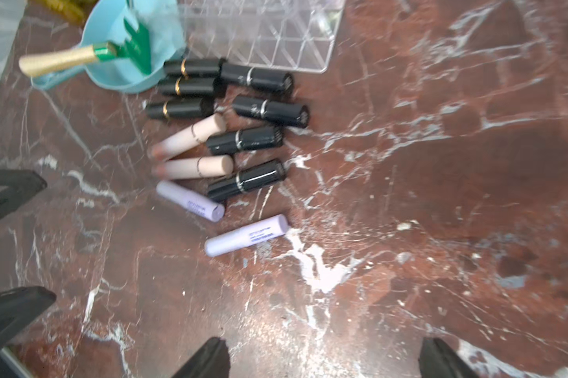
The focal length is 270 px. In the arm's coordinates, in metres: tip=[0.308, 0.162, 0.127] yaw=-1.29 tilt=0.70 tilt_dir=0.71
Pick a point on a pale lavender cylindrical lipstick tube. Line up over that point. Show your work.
Pale lavender cylindrical lipstick tube: pixel (272, 227)
Where the gripper would land: (376, 292)
Gap right in the image ≈ -0.084 m
Gap up in the image ≈ 0.048 m
Image right, in the arm's axes = (cos(yaw), sin(yaw)) = (cos(-1.29), sin(-1.29)) = (0.277, -0.961)
Image up, in the arm's axes = (-sin(yaw), cos(yaw)) = (0.961, 0.277)
Move = gap right × image right + gap up × image up = -0.084 × (0.277, -0.961) + 0.048 × (0.961, 0.277) = (0.023, 0.094) m
Goal = tip + move = (0.308, 0.162) + (0.023, 0.094) = (0.331, 0.256) m
Length of the move = √(0.023² + 0.094²) = 0.097 m
Lined up to begin with (within 0.02 m)? 0.097 ≥ 0.02, so no
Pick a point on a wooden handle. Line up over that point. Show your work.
Wooden handle: pixel (36, 65)
Where the gripper would land: (376, 292)
Gap right in the image ≈ -0.383 m
Gap up in the image ≈ 0.227 m
Image right, in the arm's axes = (cos(yaw), sin(yaw)) = (cos(-1.29), sin(-1.29)) = (0.277, -0.961)
Image up, in the arm's axes = (-sin(yaw), cos(yaw)) = (0.961, 0.277)
Move = gap right × image right + gap up × image up = -0.383 × (0.277, -0.961) + 0.227 × (0.961, 0.277) = (0.112, 0.431) m
Goal = tip + move = (0.308, 0.162) + (0.112, 0.431) = (0.420, 0.593) m
Length of the move = √(0.112² + 0.431²) = 0.445 m
Lined up to begin with (within 0.02 m)? 0.445 ≥ 0.02, so no
